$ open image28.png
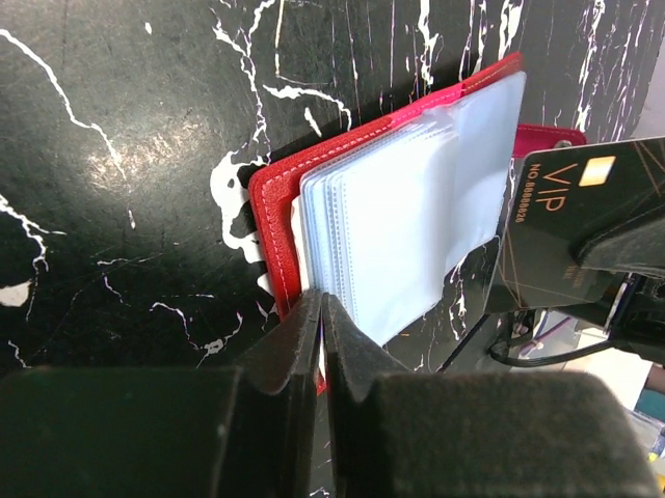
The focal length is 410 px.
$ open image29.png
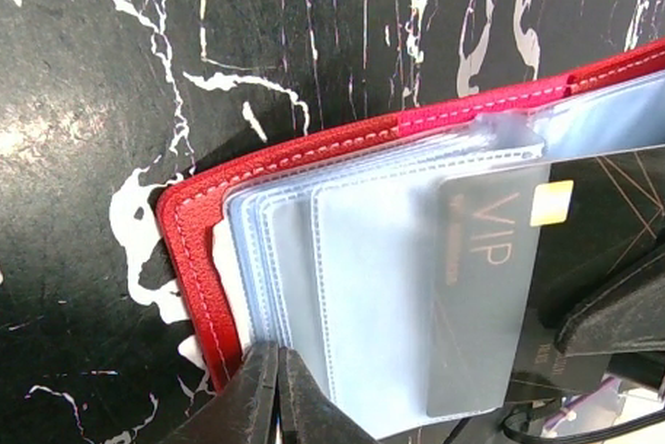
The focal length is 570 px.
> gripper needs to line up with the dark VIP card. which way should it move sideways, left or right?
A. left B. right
B. right
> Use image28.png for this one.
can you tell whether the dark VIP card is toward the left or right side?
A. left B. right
B. right
